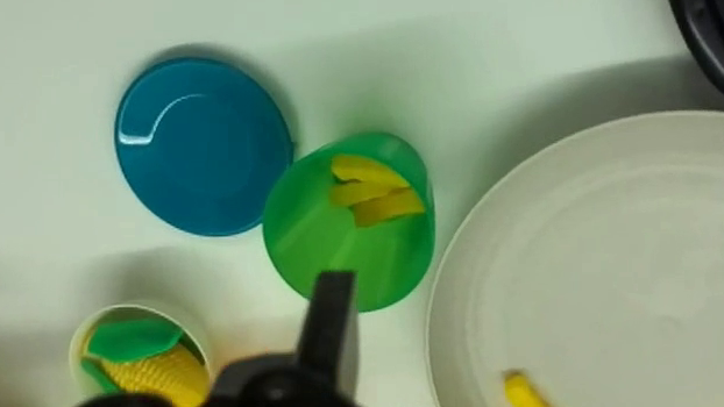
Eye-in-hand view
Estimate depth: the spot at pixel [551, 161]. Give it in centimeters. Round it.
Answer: 41 cm
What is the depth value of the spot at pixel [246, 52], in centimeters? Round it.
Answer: 44 cm
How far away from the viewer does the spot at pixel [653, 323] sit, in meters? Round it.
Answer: 0.44 m
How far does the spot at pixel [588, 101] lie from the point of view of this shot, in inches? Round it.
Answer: 16 in
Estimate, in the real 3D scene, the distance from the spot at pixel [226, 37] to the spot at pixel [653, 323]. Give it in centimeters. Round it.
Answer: 27 cm
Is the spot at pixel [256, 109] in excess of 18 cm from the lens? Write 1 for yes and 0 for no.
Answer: 1
